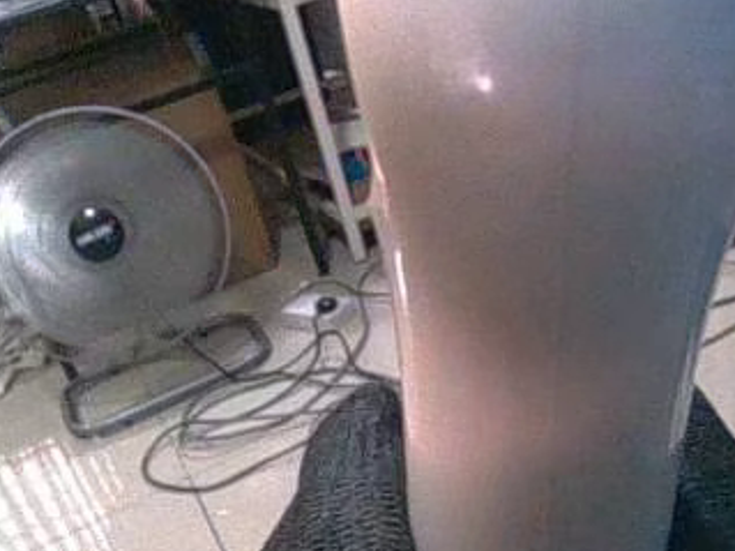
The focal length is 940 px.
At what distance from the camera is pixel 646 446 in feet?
0.194

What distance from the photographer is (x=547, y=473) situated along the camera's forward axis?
0.058 meters

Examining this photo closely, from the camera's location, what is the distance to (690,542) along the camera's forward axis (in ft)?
0.222

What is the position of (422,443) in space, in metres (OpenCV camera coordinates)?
(0.004, 0.012, 0.063)

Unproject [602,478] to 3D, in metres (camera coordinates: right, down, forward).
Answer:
(0.015, 0.013, 0.059)

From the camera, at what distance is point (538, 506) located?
0.059 metres

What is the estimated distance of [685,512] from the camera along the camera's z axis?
7.0 cm

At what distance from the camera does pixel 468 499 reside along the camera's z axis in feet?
0.201

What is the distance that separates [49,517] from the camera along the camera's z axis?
1.423 m

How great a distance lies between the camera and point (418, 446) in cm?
6.4

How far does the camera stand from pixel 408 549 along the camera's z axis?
66 mm
